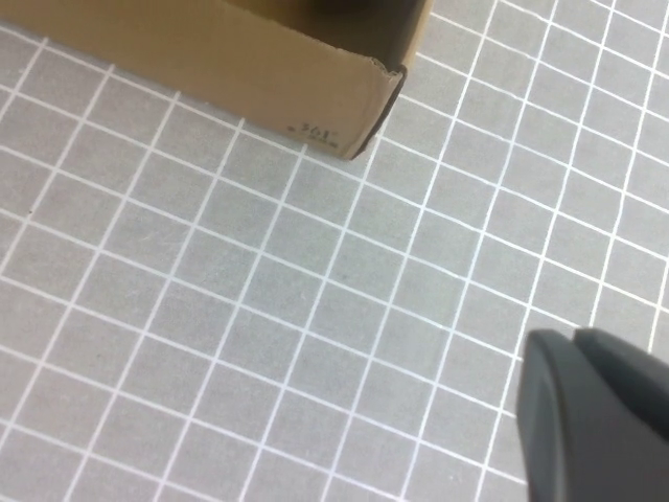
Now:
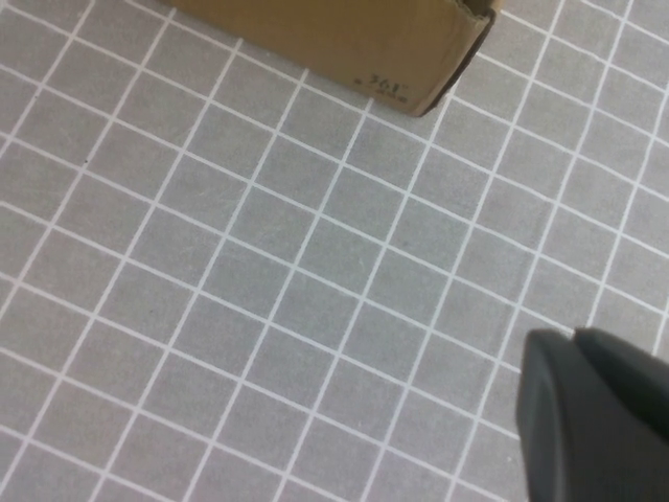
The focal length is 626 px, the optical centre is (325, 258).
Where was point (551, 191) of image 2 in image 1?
[477, 222]
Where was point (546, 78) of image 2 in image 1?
[467, 118]
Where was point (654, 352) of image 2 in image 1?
hidden
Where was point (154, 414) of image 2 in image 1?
[104, 457]
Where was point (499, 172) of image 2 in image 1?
[428, 205]
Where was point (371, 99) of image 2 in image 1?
[305, 144]
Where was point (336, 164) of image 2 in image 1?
[275, 204]
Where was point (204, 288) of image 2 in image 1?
[150, 329]
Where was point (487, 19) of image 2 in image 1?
[400, 74]
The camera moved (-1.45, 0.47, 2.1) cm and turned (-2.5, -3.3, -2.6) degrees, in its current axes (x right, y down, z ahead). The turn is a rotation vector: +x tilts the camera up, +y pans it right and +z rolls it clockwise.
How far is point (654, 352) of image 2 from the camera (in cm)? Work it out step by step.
Match in image 1: hidden, so can't triangulate
Estimated depth ≈ 42.3 cm
